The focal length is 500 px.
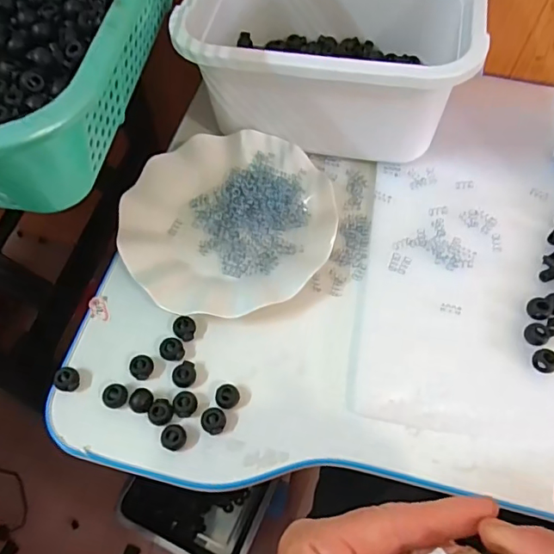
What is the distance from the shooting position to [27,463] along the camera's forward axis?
3.146 feet

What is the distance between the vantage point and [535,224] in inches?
17.42

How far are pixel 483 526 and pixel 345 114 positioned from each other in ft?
1.080

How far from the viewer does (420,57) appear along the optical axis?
537 millimetres

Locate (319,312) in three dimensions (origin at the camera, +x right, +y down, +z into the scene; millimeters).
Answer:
(35, 30, 414)

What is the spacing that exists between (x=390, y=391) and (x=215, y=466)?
140mm

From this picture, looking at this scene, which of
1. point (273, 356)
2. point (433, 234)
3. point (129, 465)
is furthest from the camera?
point (433, 234)

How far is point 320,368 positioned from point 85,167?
0.224 meters

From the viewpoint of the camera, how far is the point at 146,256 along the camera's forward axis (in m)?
0.425

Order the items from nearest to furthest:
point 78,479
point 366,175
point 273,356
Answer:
point 273,356 < point 366,175 < point 78,479

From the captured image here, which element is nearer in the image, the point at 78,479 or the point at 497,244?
the point at 497,244

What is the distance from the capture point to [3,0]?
404mm

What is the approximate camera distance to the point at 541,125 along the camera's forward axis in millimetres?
501

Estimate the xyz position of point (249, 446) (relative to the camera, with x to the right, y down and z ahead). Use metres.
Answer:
(-0.020, 0.122, 0.359)

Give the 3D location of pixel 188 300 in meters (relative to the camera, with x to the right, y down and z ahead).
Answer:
(-0.070, 0.019, 0.397)

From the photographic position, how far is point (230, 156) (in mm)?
473

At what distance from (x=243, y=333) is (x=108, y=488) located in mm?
688

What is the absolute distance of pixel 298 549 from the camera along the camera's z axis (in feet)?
0.724

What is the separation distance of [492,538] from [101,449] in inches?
10.51

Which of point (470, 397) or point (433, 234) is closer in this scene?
point (470, 397)

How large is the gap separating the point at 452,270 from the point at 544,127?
7.96 inches

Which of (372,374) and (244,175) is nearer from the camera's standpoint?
(372,374)

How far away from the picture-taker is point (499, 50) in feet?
1.754
